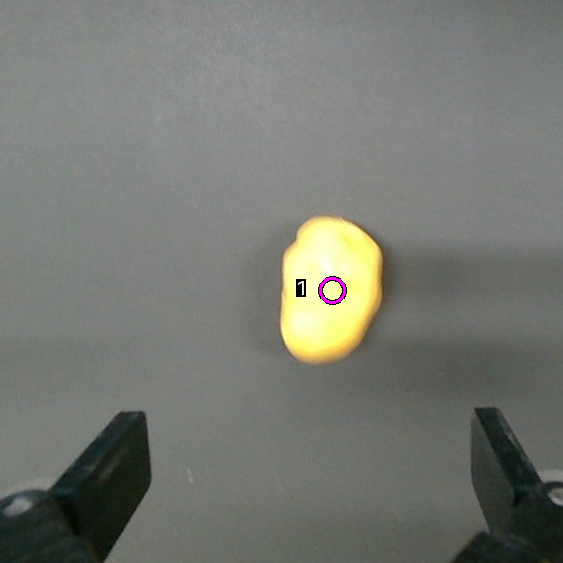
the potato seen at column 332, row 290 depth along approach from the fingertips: 7 inches
